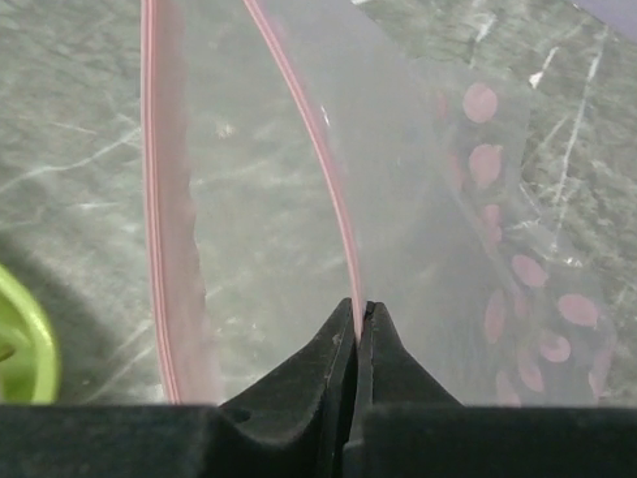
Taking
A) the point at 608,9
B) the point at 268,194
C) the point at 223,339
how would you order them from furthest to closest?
the point at 608,9 > the point at 268,194 > the point at 223,339

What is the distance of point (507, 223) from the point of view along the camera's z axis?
0.42 m

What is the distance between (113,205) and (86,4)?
0.505ft

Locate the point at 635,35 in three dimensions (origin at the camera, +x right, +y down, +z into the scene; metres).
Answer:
(0.279, -0.180, 0.468)

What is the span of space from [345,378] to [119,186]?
0.34 m

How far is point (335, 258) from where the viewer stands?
0.41 metres

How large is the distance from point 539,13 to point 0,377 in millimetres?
467

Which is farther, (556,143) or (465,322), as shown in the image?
(556,143)

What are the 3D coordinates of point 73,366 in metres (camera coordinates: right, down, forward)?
(-0.151, 0.079, 0.369)

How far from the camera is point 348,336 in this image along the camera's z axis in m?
0.11

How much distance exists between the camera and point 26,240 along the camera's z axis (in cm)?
38.5

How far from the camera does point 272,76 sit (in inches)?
16.99

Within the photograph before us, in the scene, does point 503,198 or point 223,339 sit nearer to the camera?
point 223,339

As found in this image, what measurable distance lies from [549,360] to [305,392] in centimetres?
35.9

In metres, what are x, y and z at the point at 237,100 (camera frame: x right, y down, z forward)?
(-0.058, -0.101, 0.424)

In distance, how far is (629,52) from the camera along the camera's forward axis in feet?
1.53

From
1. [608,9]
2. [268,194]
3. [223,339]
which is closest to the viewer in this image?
[223,339]

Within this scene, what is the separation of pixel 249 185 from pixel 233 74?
0.09 meters

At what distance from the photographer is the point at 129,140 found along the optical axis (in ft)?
1.34

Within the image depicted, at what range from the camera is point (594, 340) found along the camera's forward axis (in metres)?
0.40

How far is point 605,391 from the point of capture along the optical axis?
39.3cm

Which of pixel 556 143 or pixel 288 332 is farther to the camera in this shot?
pixel 556 143

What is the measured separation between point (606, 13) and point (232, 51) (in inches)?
12.67
